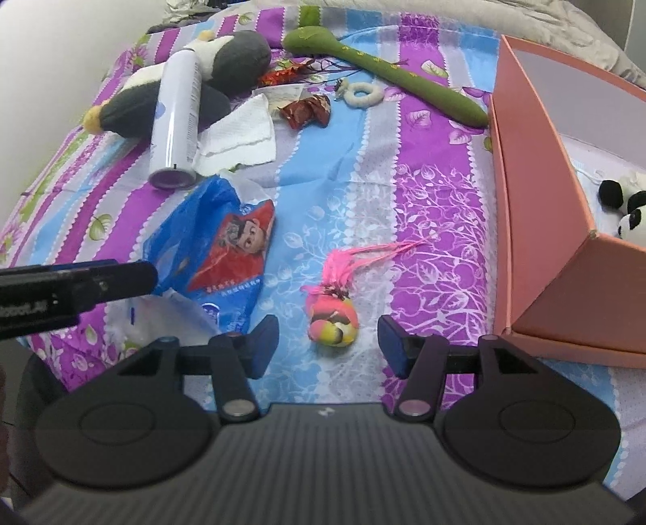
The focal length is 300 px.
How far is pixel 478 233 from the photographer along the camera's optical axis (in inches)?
8.34

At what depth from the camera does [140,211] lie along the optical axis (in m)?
0.295

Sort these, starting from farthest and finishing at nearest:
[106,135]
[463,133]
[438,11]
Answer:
1. [106,135]
2. [438,11]
3. [463,133]

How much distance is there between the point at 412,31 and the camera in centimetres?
43.8

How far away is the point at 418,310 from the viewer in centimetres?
18.9

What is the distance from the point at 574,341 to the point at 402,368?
128 mm

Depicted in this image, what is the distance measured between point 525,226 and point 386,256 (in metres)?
0.104

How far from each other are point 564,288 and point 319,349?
0.491ft

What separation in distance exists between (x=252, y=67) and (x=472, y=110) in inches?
12.73

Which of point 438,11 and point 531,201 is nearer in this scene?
point 531,201

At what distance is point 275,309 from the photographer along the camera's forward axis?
0.211 metres

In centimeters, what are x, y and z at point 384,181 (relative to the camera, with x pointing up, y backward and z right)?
(6.5, -27.0, 5.3)

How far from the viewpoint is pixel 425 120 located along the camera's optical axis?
0.326m

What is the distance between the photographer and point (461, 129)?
304 millimetres

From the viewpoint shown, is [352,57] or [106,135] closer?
[352,57]

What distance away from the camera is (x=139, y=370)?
0.074 m

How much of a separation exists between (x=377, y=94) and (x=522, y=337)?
32.0cm

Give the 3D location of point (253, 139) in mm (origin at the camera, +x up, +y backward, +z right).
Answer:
(136, -339, -90)

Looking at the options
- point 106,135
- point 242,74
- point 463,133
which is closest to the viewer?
point 463,133

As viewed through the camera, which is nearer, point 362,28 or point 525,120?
point 525,120

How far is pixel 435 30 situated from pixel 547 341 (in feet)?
1.814

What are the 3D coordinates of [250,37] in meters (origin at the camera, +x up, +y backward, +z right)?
(0.340, -0.376, -0.122)

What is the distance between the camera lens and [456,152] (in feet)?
0.921
